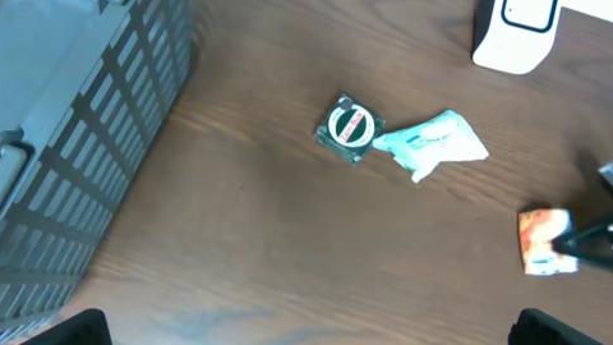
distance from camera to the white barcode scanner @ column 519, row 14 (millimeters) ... 522
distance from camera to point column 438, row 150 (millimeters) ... 486
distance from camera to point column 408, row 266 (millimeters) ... 484
